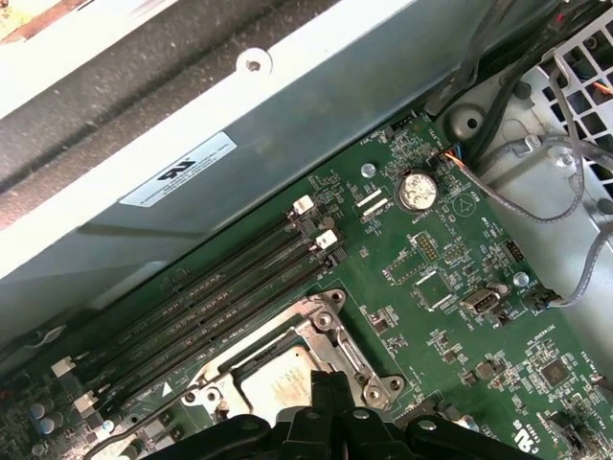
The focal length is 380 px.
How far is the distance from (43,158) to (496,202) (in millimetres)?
220

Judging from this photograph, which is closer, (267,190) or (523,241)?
(267,190)

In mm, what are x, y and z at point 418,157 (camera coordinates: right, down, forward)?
(60, -41, 204)

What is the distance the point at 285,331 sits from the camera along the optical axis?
19.6 centimetres

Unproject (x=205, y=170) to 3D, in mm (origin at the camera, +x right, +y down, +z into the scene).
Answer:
(-28, -18, 105)

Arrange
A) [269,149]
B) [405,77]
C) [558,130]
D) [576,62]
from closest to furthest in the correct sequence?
[269,149] < [405,77] < [576,62] < [558,130]

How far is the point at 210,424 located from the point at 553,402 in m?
0.185

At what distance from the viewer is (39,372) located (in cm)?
20.1

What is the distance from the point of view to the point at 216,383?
0.631 ft

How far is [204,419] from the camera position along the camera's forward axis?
20.1 cm

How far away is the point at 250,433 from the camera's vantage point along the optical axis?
9.9 cm

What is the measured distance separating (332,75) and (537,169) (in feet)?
0.580

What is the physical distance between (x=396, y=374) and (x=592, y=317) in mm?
122

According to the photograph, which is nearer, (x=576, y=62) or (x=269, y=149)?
(x=269, y=149)

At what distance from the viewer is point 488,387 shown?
7.94 inches

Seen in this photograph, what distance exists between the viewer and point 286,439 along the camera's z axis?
10.2cm

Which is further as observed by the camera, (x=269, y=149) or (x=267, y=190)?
(x=267, y=190)

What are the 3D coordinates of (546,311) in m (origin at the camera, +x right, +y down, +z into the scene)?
(0.130, 0.042, 0.203)

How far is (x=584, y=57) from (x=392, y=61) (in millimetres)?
121

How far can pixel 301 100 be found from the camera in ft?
0.329

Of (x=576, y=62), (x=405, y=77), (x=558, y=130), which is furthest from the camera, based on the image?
(x=558, y=130)

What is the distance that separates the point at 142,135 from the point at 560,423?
0.243 meters

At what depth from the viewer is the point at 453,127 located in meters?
0.219
